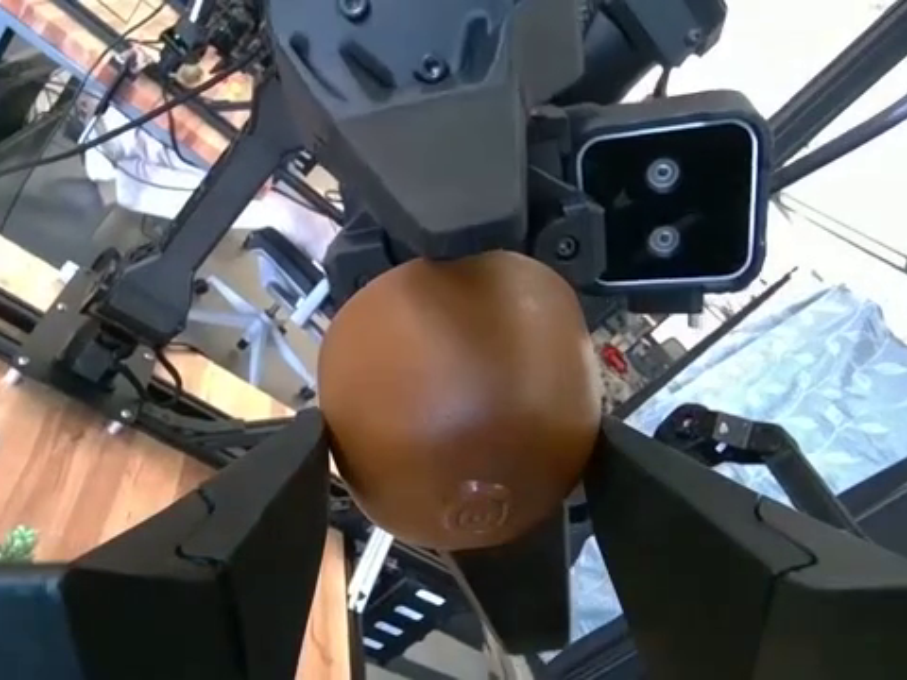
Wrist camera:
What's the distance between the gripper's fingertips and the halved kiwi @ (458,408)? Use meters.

0.022

